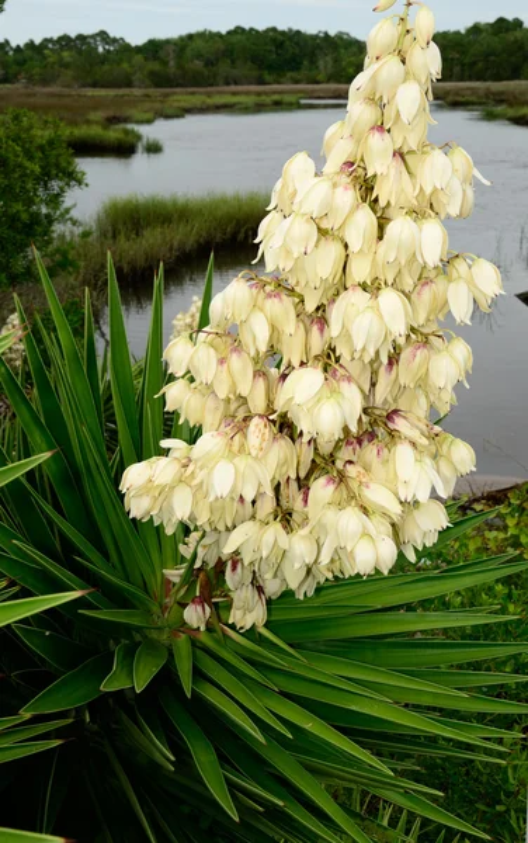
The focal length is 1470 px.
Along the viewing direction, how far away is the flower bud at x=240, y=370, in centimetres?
About 127.9 cm
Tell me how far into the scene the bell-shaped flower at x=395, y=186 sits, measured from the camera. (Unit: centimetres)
About 124.2 cm
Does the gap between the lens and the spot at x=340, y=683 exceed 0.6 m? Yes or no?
Yes
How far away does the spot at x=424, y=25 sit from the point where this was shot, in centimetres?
About 122.9 cm
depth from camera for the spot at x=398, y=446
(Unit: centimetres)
About 126.5 cm
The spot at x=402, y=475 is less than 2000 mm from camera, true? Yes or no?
Yes
